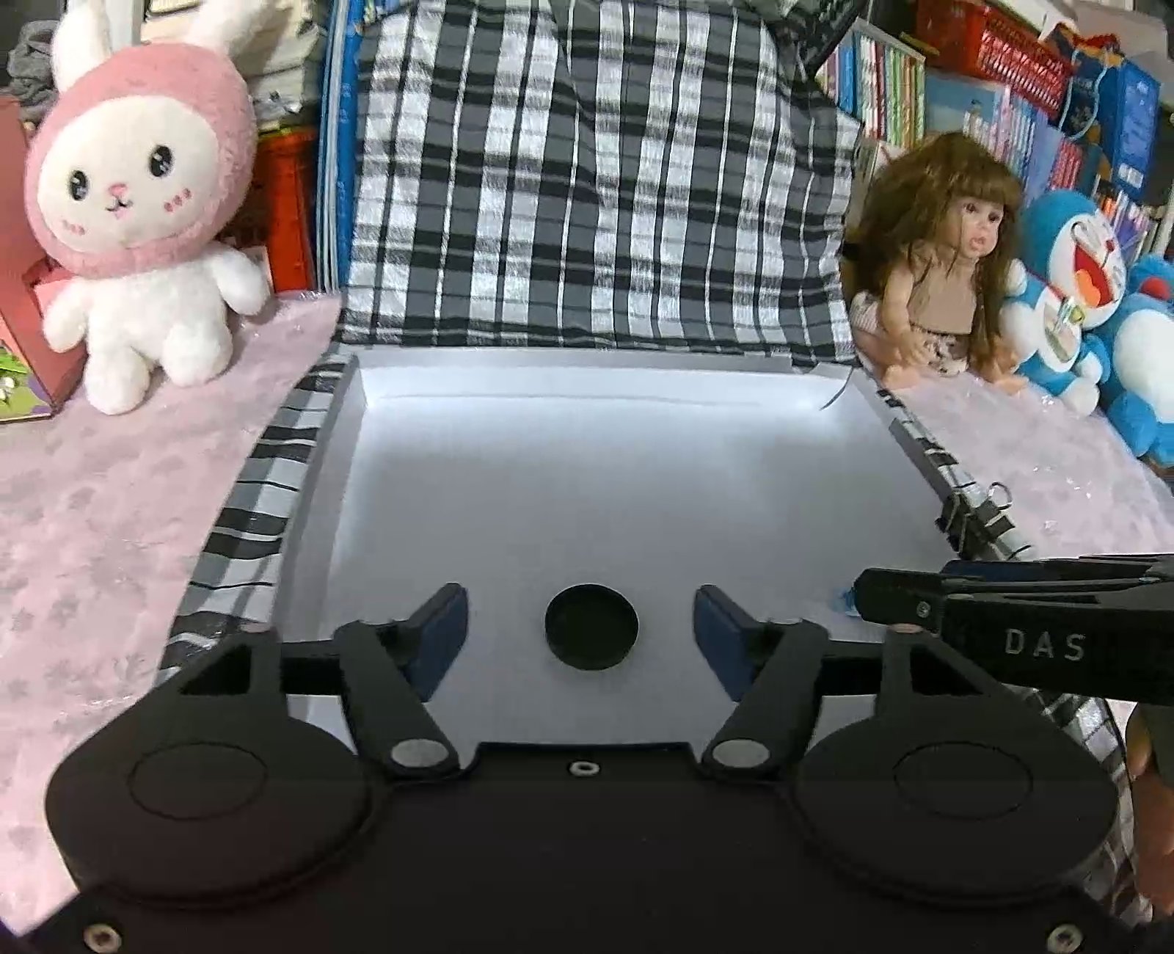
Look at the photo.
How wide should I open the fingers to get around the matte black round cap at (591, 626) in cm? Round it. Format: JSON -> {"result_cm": 3}
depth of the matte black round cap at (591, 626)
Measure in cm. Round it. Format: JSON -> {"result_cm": 20}
